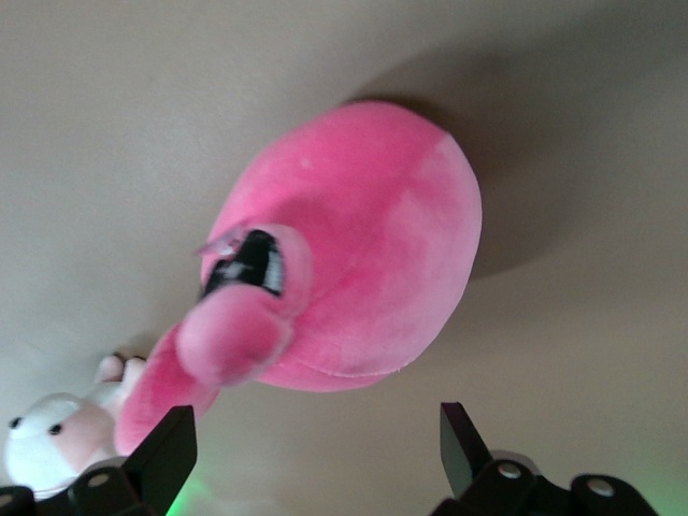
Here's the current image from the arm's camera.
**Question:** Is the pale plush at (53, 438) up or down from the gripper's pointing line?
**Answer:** down

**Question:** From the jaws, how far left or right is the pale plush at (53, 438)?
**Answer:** left 0.309 meters

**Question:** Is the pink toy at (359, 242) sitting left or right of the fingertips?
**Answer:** right

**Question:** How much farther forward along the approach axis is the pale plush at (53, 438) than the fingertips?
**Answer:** 0.274 meters

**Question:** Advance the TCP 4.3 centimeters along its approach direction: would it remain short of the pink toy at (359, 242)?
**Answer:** no

